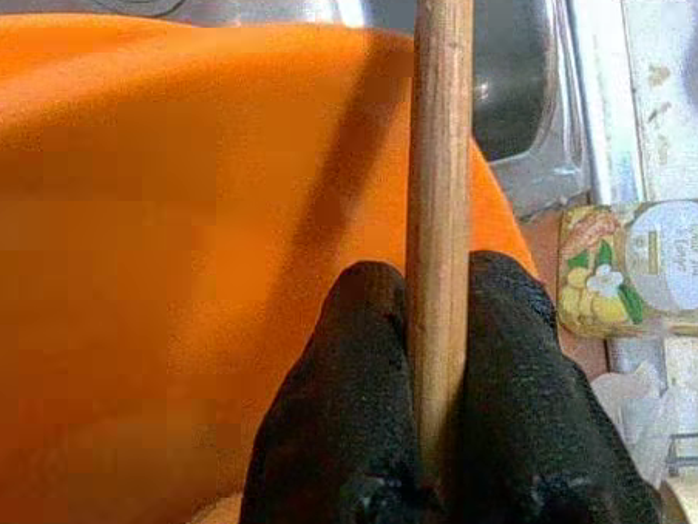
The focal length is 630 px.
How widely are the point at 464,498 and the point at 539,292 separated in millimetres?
30

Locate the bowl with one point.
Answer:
(102, 320)

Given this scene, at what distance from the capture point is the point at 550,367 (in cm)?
6.7

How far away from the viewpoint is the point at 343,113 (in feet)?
0.38

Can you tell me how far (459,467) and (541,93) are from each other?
1.105 ft

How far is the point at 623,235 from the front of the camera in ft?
1.15

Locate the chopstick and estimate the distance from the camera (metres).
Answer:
[443, 135], 0.078 metres

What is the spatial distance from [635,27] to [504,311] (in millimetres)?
437

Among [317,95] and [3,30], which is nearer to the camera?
[3,30]

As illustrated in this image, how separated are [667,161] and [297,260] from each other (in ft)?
1.29

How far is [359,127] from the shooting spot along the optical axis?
0.385 ft

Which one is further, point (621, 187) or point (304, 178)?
point (621, 187)

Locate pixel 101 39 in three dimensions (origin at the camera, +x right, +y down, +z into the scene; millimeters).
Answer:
(-33, -30, 83)

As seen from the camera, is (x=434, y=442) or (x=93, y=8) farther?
(x=93, y=8)

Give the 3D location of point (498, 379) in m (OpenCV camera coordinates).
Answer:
(0.016, 0.012, 0.066)

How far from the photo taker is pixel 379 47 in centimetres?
10.9

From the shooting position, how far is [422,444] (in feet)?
0.23

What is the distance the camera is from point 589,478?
2.26 inches

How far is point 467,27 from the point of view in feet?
0.27
